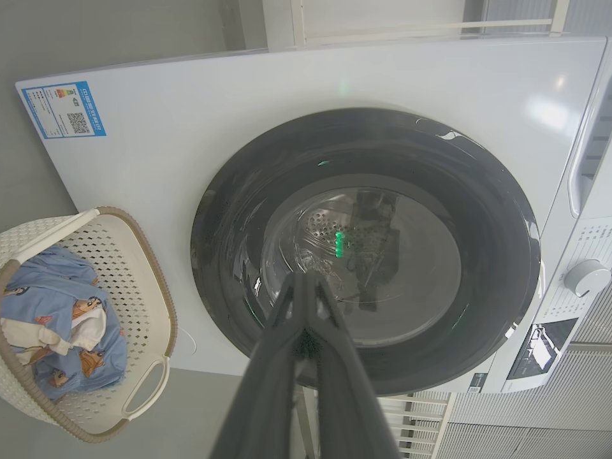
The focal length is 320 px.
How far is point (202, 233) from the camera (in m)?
0.418
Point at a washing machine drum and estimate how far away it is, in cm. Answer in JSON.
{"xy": [360, 196], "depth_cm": 43.3}
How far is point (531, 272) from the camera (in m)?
0.382
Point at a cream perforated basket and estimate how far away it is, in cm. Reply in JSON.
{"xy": [99, 233], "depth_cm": 44.6}
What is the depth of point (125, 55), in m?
0.584
